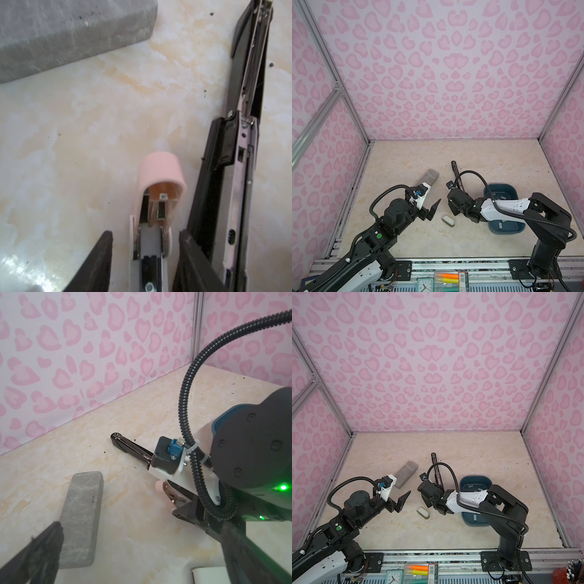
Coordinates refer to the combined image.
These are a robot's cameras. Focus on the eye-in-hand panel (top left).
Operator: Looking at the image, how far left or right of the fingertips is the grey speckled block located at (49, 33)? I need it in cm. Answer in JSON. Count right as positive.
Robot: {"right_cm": -7}
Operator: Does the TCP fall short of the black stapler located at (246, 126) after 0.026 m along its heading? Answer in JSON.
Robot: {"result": true}
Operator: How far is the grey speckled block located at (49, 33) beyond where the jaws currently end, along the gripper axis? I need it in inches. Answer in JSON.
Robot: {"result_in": 3}
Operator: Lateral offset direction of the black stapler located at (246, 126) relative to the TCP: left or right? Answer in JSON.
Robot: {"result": "right"}
